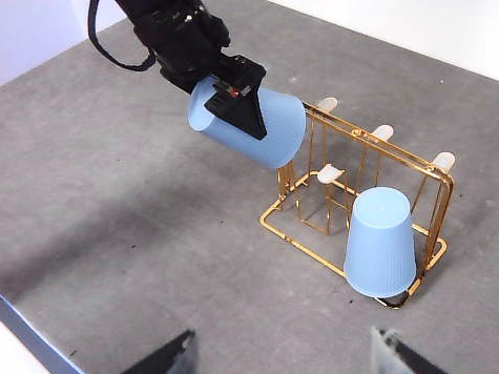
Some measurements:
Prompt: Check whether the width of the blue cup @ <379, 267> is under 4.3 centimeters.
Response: no

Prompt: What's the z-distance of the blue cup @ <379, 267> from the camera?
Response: 48.3 centimeters

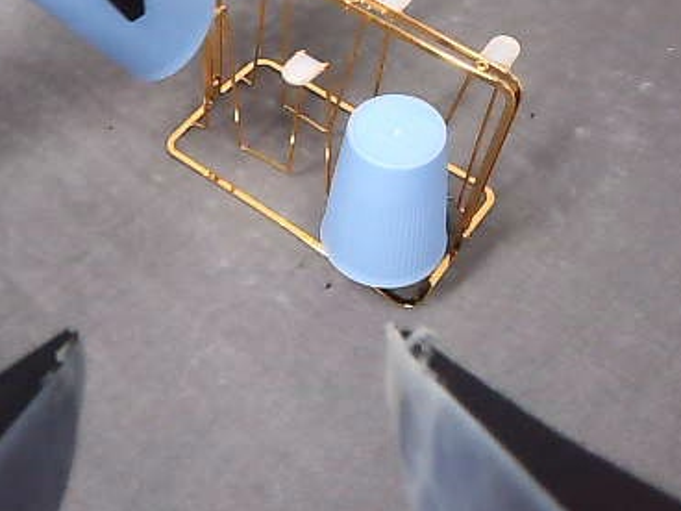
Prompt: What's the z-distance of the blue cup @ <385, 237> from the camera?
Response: 49.0 centimeters

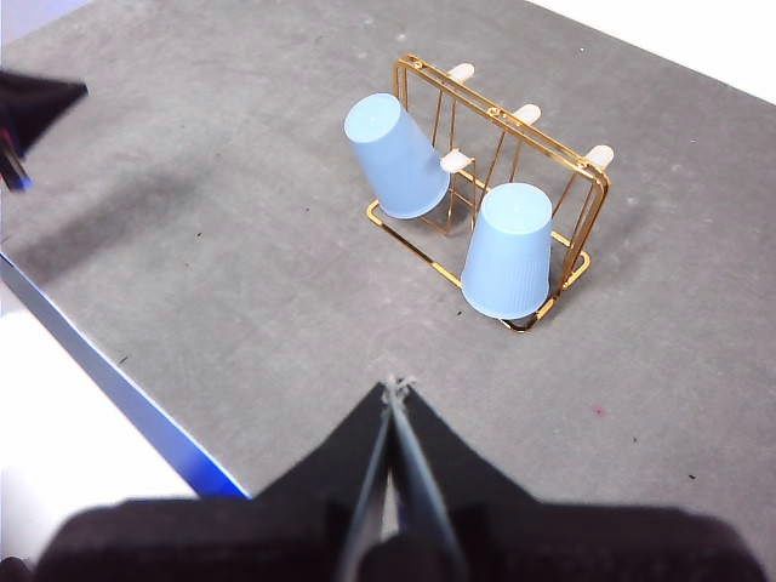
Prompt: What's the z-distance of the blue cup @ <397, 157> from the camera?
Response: 46.3 centimeters

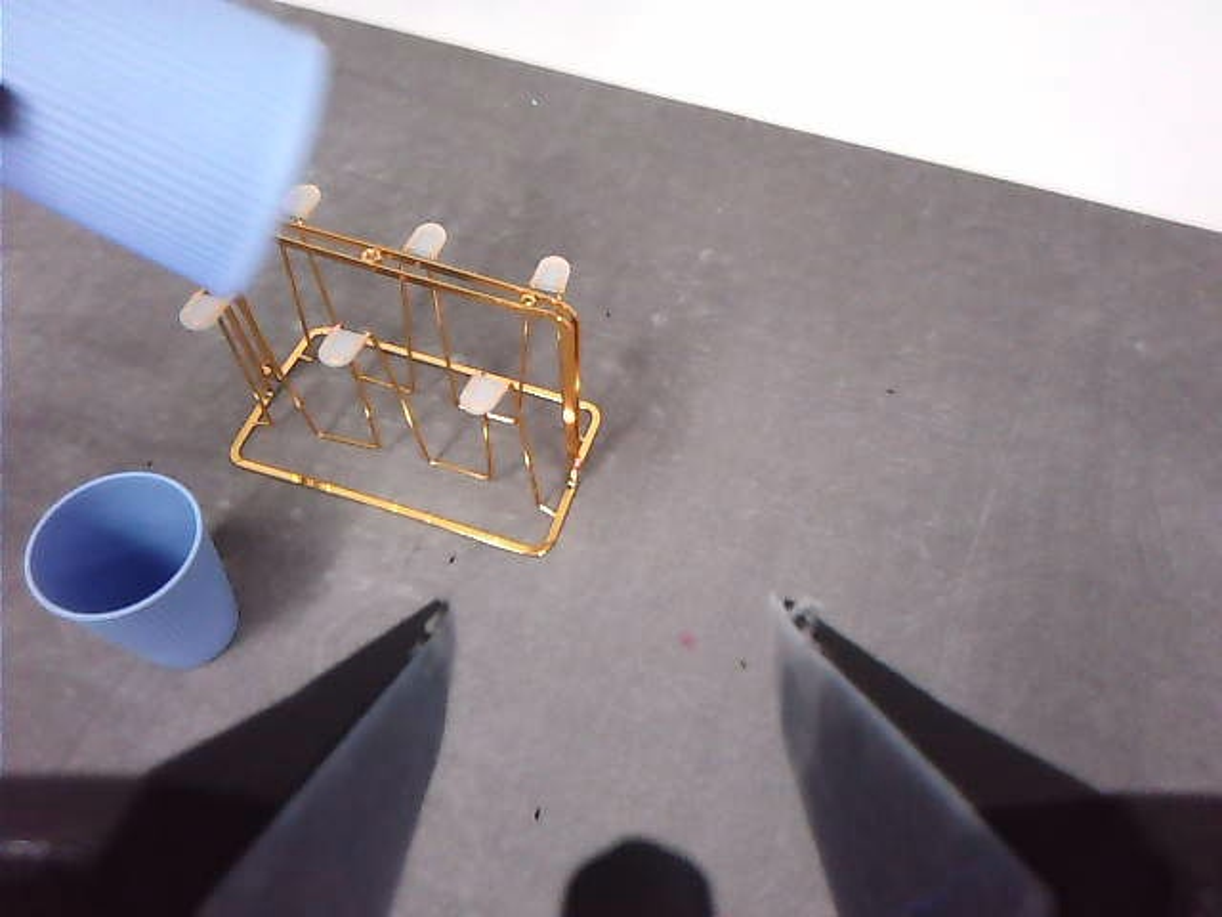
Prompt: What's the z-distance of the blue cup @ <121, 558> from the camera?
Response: 48.4 centimeters

